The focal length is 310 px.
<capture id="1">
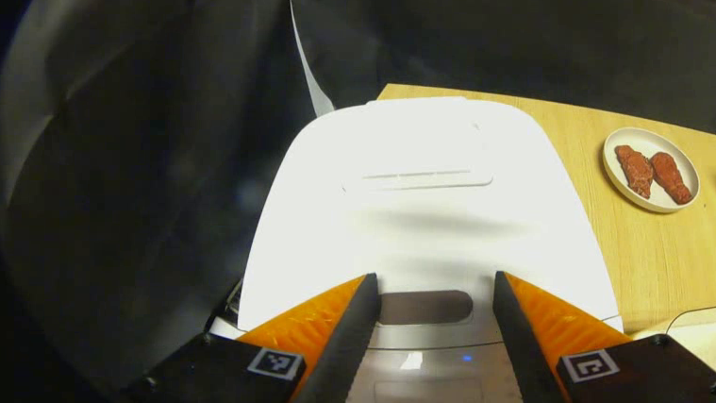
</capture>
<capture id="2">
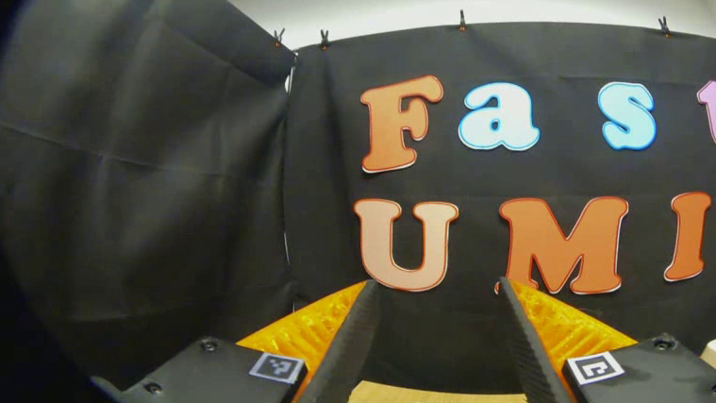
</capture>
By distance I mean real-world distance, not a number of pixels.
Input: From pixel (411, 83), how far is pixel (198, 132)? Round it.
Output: Approximately 0.72 meters.
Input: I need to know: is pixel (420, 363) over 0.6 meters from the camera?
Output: yes
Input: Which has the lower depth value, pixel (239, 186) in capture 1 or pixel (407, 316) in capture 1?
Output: Closer: pixel (407, 316) in capture 1
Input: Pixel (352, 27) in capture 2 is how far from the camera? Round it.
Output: The depth is 1.30 meters.
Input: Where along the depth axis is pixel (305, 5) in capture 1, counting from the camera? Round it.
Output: Looks like 0.68 meters.
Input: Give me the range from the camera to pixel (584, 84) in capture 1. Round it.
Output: I'd estimate 0.48 meters.
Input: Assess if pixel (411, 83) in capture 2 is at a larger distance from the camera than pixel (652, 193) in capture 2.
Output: yes
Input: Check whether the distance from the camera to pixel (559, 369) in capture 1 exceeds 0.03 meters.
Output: yes
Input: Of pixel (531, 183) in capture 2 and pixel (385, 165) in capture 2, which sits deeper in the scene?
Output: Pixel (385, 165) in capture 2 sits farther back.
